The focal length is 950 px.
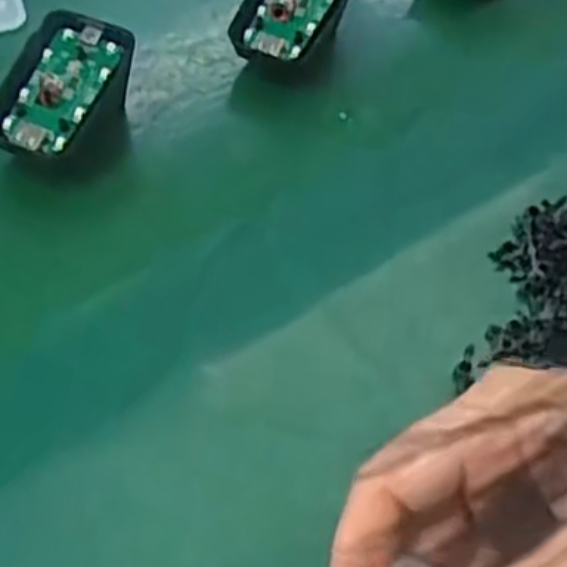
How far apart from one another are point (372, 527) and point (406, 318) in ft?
0.466

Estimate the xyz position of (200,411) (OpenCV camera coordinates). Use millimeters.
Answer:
(-30, 45, 341)

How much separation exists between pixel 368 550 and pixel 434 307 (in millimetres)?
154

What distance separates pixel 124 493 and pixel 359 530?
0.367ft

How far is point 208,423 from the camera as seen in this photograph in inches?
13.35

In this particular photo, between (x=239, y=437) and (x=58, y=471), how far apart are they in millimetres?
63

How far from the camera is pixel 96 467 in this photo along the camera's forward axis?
0.326 meters

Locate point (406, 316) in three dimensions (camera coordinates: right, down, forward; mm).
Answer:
(48, 13, 369)

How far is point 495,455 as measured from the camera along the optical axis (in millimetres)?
236

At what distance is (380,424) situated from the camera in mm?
341

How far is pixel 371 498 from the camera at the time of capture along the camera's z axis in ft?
0.785

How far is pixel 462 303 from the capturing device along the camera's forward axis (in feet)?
1.244

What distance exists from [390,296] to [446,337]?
0.089ft

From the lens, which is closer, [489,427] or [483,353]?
[489,427]

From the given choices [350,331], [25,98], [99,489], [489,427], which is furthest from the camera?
[25,98]

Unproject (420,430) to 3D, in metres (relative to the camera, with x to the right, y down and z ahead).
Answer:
(0.034, 0.037, 0.242)

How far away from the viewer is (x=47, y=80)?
398 millimetres

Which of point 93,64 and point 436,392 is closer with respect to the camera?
point 436,392

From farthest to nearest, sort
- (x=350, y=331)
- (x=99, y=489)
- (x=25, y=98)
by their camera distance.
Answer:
(x=25, y=98), (x=350, y=331), (x=99, y=489)

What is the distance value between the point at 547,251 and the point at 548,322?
0.116ft

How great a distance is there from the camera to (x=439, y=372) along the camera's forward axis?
0.357 metres

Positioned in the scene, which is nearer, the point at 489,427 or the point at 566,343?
the point at 489,427

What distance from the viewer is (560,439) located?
231mm
